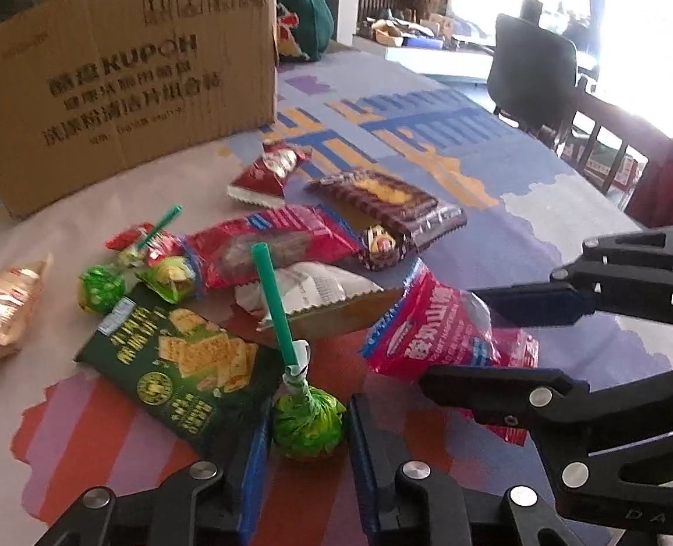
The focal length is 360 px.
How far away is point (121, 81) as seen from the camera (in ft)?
0.59

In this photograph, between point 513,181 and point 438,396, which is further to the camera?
point 513,181

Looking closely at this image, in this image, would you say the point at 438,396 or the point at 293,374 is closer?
the point at 293,374

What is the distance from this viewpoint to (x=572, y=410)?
0.248ft

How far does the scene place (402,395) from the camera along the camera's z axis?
0.450 ft

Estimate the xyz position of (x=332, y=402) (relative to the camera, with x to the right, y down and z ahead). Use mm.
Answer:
(-1, 42, 111)

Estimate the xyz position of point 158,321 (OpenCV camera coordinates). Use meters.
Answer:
(-0.075, 0.020, 0.138)

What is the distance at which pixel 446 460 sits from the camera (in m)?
0.12

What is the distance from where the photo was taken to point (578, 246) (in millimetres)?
220

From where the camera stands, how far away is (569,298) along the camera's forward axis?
0.12m

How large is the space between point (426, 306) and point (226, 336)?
79 mm

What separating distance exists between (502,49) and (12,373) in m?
1.55

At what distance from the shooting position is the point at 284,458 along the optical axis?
11.6cm

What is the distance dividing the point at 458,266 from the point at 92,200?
0.24 m

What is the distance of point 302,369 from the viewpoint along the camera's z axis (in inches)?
3.81

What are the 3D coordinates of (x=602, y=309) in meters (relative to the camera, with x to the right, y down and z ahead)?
(0.110, 0.011, 0.117)

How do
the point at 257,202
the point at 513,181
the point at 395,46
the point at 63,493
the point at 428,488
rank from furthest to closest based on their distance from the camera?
the point at 395,46, the point at 513,181, the point at 257,202, the point at 63,493, the point at 428,488

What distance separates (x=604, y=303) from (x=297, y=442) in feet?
0.42

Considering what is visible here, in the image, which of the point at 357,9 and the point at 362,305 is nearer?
the point at 362,305

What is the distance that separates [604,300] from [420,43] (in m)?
2.55

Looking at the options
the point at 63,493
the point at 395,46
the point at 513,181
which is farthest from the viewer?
the point at 395,46

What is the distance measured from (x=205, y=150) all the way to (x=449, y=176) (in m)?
0.18

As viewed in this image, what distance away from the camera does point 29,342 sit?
13.3 centimetres
